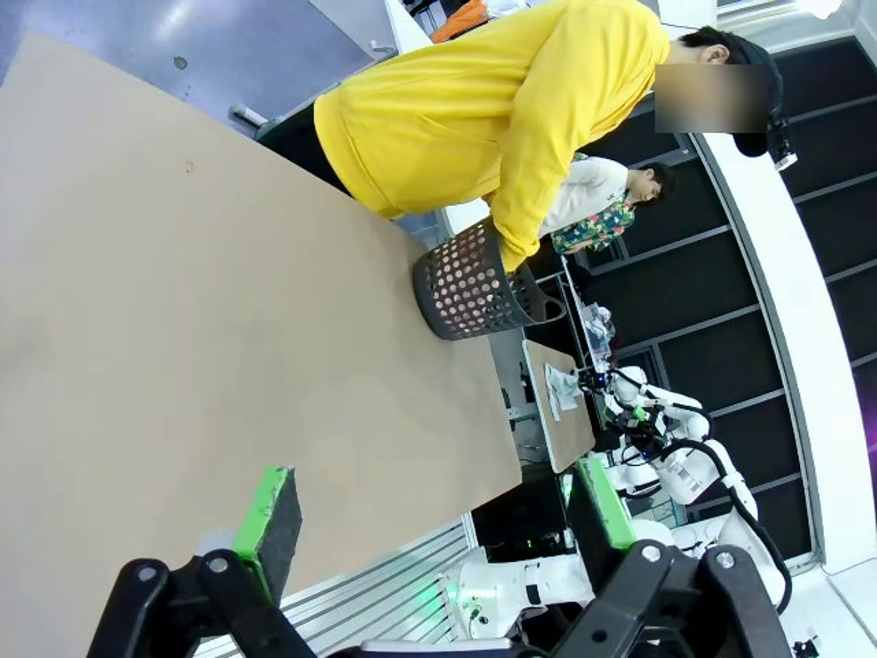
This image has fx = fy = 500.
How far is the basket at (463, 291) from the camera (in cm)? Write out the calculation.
Actual span ≈ 20.7 cm
Edge pixels: (451, 240), (504, 329)
Apparent span = sqrt((504 - 451)^2 + (329 - 240)^2) = 104 px
Distance from the camera = focal length * actual span / apparent span = 500 * 20.7 / 104 = 99.5 cm
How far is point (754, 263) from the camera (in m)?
3.814
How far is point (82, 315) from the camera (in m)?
0.353
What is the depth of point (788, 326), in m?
3.577
